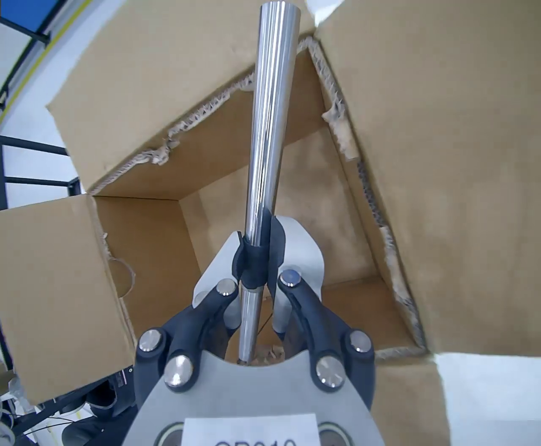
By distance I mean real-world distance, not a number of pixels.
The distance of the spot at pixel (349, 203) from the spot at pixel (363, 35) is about 192 millimeters.
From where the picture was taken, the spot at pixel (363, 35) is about 115 millimeters away.
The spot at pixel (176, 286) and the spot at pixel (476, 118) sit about 375 millimeters from each other.
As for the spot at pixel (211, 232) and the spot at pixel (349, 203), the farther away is the spot at pixel (211, 232).
